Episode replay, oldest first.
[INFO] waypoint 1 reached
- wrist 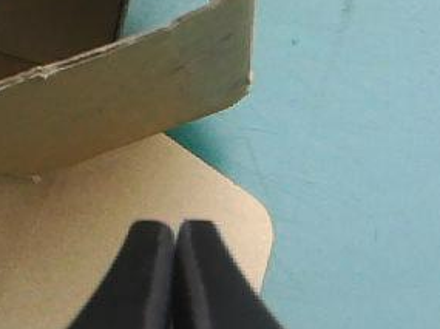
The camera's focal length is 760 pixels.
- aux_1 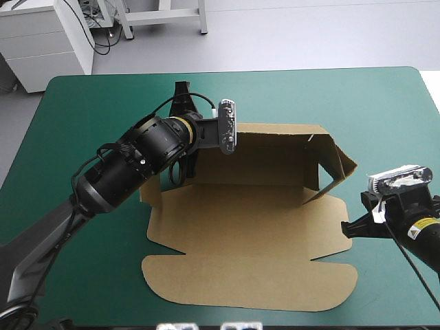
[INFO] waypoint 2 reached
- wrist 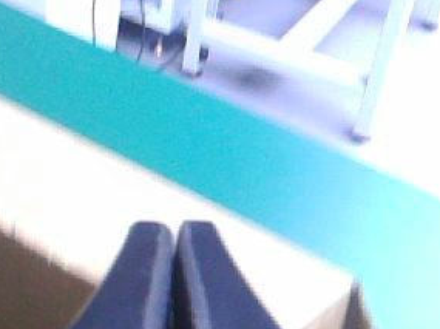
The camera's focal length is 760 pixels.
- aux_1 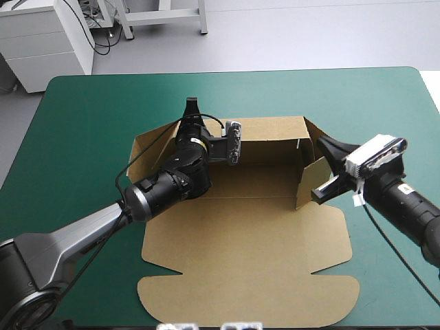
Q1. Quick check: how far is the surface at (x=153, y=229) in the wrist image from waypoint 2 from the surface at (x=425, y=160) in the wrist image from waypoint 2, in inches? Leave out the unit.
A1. 78.0

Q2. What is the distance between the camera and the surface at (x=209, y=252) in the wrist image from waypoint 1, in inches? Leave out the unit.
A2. 4.3

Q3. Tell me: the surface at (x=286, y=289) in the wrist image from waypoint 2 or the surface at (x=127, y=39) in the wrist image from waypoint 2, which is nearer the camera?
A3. surface at (x=286, y=289) in the wrist image from waypoint 2

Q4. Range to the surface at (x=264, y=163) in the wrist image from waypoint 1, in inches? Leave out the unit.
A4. 14.0

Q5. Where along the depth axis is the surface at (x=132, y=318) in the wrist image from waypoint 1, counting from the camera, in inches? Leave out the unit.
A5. 3.5

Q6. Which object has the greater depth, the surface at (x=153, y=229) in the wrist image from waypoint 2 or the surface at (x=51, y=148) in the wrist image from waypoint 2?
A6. surface at (x=51, y=148) in the wrist image from waypoint 2

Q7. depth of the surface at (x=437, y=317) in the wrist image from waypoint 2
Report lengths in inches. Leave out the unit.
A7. 22.3

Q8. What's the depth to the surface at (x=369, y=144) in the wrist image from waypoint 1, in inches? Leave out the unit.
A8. 14.4

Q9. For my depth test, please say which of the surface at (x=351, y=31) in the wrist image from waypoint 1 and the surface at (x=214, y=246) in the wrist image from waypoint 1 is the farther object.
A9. surface at (x=351, y=31) in the wrist image from waypoint 1

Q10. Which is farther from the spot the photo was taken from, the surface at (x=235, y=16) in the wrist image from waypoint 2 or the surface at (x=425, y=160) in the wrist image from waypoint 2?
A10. surface at (x=235, y=16) in the wrist image from waypoint 2

